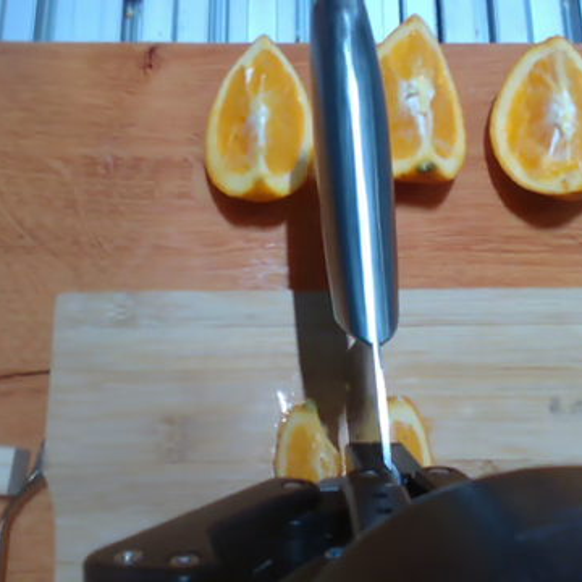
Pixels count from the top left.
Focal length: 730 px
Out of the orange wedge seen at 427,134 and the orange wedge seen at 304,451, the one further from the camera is the orange wedge seen at 427,134.
